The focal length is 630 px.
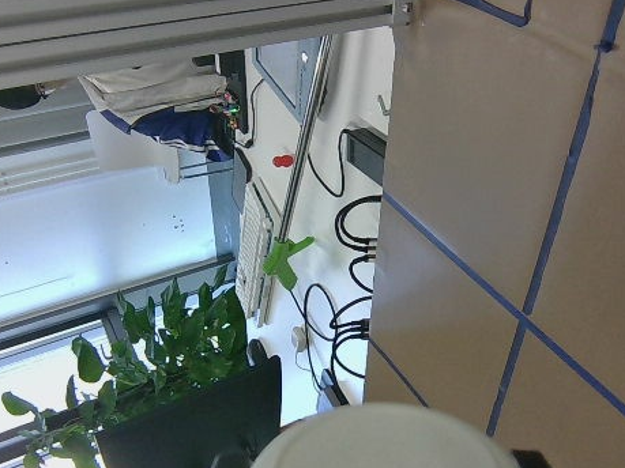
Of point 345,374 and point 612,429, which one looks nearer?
point 612,429

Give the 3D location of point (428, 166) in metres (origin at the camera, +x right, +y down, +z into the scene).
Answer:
(0.118, -0.069, 0.645)

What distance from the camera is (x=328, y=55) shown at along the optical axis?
855 mm

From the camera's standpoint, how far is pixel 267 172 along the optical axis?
4.147 feet

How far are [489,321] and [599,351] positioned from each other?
0.13 metres

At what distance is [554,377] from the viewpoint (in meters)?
0.56

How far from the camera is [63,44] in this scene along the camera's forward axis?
1.508 feet

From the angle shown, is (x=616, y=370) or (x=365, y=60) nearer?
(x=616, y=370)

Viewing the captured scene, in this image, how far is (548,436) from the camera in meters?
0.59

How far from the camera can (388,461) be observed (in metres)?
0.12

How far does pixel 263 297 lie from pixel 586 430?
1012 mm

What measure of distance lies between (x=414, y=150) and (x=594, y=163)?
0.23m

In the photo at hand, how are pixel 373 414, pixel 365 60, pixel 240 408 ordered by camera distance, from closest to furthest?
pixel 373 414 < pixel 365 60 < pixel 240 408

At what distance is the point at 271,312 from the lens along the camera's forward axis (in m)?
1.51

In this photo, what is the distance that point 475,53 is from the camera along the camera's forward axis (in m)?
0.54

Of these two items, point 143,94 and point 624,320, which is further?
point 143,94

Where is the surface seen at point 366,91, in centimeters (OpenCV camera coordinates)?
(7.3, -19.0, 85.3)

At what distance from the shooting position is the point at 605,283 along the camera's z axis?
1.563 ft

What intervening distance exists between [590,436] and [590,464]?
31 millimetres

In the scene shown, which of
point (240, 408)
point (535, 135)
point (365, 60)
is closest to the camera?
point (535, 135)

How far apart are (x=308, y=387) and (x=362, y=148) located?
71.3cm

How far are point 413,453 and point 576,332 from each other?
44.1cm

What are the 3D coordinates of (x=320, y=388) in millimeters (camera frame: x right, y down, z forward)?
(17, 319, 1295)
